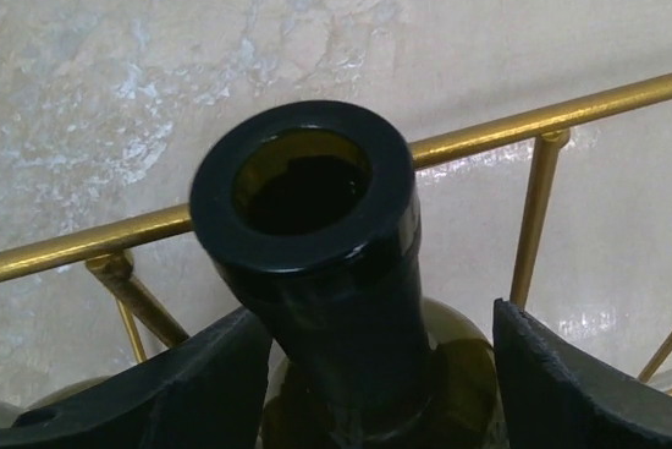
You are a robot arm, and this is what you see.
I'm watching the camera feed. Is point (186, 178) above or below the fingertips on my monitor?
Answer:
Above.
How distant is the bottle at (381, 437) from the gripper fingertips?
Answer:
About 3.8 cm.
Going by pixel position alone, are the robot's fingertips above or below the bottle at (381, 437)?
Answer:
Above.
